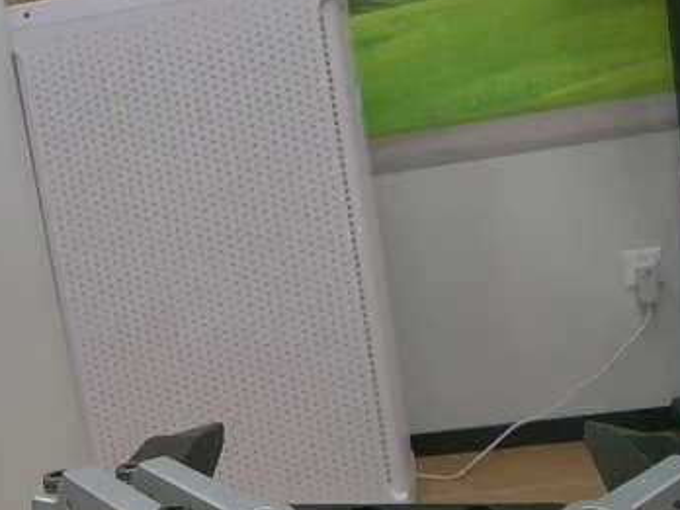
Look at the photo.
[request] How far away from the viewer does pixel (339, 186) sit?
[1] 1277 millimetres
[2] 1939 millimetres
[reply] 1
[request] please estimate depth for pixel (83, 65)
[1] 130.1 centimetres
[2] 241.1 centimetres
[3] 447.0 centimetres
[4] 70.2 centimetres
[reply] 1
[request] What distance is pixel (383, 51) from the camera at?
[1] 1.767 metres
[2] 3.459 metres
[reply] 1
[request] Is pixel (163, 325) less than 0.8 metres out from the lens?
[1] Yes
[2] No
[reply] 2
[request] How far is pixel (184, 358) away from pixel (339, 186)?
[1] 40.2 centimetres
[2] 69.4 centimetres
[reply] 1
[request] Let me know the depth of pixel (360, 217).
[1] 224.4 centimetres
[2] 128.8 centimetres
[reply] 2
